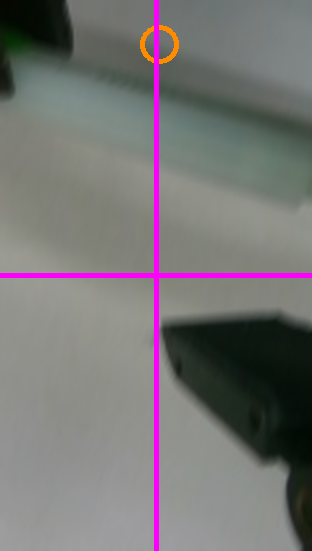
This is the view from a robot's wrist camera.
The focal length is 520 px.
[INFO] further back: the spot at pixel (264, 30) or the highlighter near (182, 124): spot at pixel (264, 30)
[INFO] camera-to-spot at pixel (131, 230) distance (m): 0.19
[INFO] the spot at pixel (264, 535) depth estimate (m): 0.19
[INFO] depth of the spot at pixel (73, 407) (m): 0.20
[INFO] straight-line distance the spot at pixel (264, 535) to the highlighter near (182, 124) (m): 0.15
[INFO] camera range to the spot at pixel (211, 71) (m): 0.18
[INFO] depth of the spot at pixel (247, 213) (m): 0.18
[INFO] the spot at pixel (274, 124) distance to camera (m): 0.10
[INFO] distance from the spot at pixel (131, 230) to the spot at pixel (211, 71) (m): 0.06
